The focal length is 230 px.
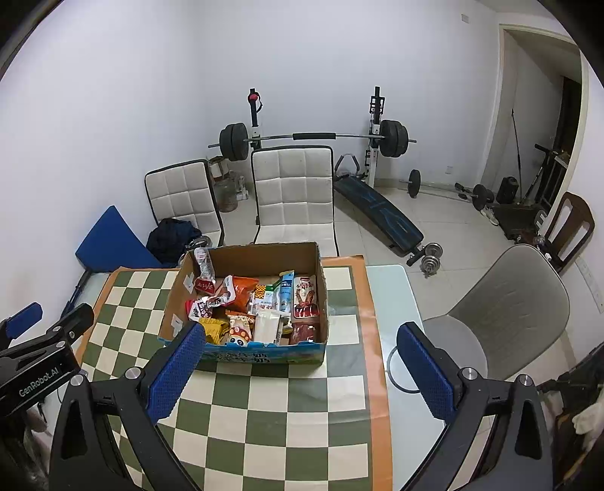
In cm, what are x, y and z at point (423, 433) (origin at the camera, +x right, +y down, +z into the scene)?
(25.9, 37.0, 33.7)

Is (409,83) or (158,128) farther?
(409,83)

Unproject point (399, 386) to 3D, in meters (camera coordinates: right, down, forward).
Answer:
(0.217, 0.283, 0.423)

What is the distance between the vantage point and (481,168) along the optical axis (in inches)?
84.11

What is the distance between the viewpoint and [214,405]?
405mm

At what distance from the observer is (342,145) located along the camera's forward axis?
2052mm

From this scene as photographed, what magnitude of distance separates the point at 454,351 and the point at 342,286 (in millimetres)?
608

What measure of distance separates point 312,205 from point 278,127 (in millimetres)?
1228

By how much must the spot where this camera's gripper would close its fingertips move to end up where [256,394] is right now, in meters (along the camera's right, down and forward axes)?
(-0.095, 0.252, 0.296)

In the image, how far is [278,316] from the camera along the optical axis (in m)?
0.487

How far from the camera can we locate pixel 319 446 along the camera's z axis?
0.343 m

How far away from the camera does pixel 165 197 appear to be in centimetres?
117.3

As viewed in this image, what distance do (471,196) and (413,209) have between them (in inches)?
37.77

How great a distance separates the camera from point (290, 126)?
1937 millimetres

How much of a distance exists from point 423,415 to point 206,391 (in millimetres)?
480

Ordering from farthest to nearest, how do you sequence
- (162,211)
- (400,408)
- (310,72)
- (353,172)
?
(353,172), (310,72), (162,211), (400,408)

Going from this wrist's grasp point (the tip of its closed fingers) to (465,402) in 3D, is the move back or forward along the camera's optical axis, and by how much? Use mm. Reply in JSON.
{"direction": "back", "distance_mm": 78}

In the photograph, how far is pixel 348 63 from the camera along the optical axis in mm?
1498

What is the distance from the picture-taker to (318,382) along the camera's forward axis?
44.3cm

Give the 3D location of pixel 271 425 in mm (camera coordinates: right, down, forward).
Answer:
(-60, 335, 378)

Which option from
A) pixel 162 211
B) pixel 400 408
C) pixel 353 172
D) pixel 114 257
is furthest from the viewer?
pixel 353 172

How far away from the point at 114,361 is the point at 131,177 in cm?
97.9

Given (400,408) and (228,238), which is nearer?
(400,408)

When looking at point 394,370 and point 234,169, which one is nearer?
point 394,370

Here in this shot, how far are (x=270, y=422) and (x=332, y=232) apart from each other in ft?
3.164

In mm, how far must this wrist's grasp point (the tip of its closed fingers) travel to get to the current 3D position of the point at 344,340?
423

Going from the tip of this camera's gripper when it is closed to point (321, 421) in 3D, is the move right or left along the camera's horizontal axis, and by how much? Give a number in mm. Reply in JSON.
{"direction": "right", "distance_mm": 39}
